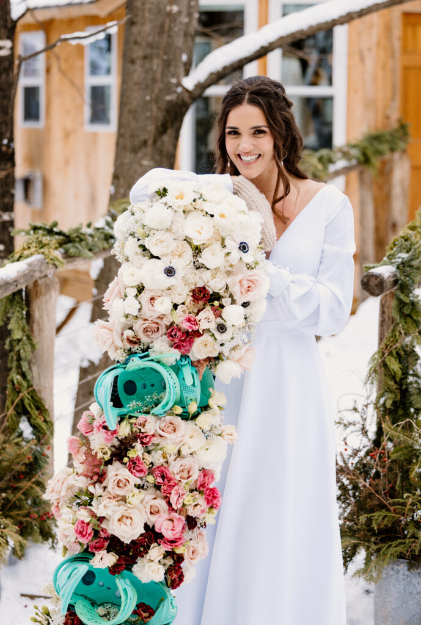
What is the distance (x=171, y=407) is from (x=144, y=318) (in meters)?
0.27

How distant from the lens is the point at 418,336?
3131 millimetres

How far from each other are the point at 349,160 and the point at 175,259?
5.74 meters

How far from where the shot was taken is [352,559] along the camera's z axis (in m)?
3.04

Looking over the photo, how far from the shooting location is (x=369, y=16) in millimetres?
7680

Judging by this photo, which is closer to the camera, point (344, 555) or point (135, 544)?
point (135, 544)

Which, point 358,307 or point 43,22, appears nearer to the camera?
point 358,307

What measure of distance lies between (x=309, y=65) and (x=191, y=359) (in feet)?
22.1

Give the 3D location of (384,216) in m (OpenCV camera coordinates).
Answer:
(1.98, -1.09, 8.28)

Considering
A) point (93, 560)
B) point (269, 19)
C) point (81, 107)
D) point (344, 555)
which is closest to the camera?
point (93, 560)

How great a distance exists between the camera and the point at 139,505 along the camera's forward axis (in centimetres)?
197

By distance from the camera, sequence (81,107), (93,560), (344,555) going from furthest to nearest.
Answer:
(81,107) → (344,555) → (93,560)

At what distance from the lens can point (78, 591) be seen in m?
2.04

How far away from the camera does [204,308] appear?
6.79 feet

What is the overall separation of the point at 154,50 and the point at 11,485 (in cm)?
264

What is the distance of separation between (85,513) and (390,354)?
1.71 meters

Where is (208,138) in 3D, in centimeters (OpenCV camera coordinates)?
(-2, -201, 842)

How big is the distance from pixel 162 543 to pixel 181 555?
10cm

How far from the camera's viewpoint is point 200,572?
2557 millimetres

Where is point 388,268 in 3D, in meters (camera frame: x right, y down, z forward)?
(0.77, -0.19, 3.14)

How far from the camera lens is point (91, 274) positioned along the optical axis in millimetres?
4609

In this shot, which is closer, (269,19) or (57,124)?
(269,19)

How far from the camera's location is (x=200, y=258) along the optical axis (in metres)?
2.05
